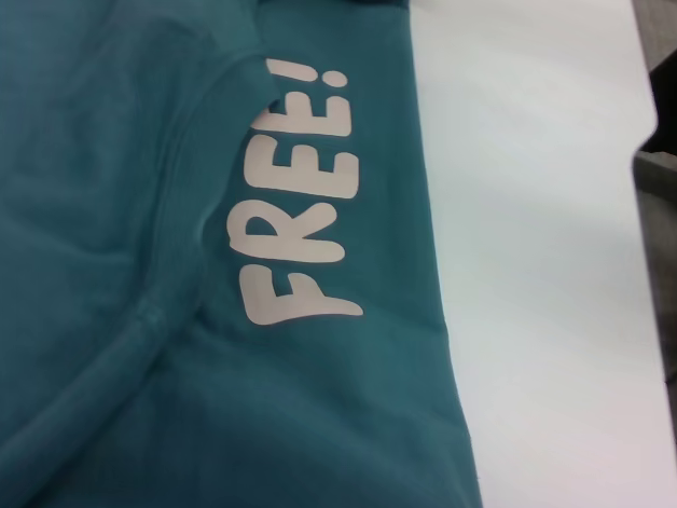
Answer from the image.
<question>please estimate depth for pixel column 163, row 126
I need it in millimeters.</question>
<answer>about 287 millimetres</answer>
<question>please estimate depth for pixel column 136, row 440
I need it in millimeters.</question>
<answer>about 202 millimetres</answer>
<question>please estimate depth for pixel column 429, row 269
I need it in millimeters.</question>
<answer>about 271 millimetres</answer>
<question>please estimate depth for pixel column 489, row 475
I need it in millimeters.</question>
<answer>about 234 millimetres</answer>
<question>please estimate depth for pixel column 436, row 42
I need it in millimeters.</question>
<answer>about 399 millimetres</answer>
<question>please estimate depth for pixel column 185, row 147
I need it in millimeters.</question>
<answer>about 283 millimetres</answer>
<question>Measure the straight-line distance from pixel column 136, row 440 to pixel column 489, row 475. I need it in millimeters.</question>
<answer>about 122 millimetres</answer>
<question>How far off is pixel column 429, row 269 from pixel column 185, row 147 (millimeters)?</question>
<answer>about 116 millimetres</answer>
